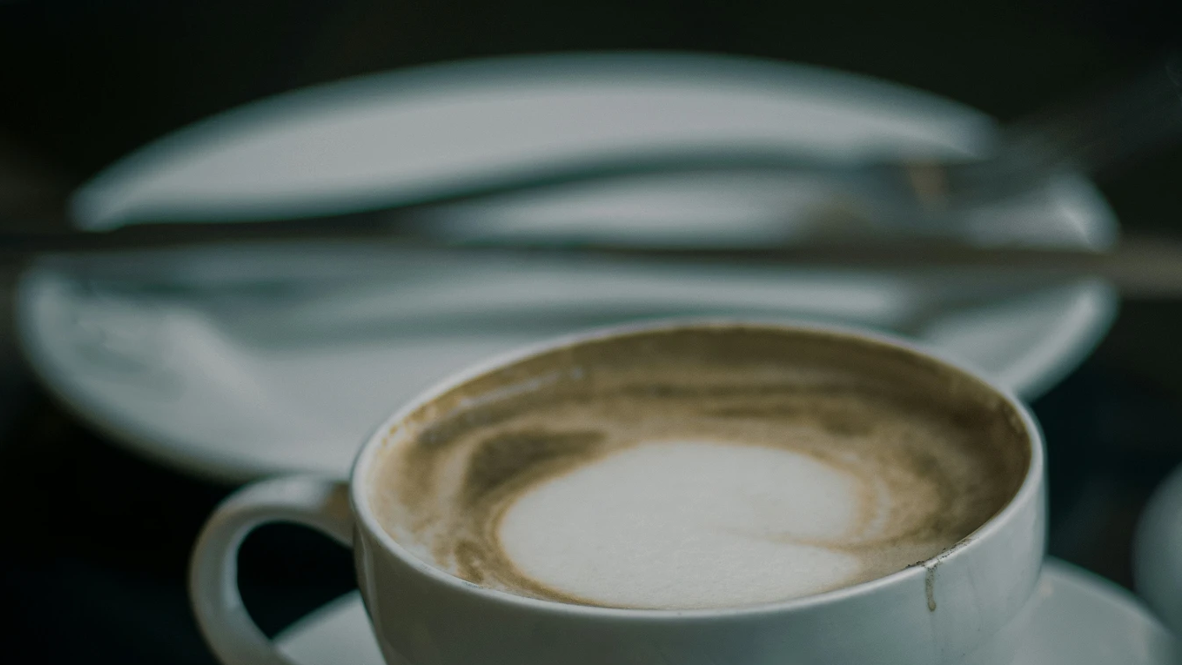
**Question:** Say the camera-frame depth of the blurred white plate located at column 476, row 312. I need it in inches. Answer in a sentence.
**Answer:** The camera depth at the blurred white plate located at column 476, row 312 is 23.9 inches.

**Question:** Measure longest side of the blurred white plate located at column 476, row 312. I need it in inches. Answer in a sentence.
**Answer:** At its longest, the blurred white plate located at column 476, row 312 measures roughly 8.4 inches.

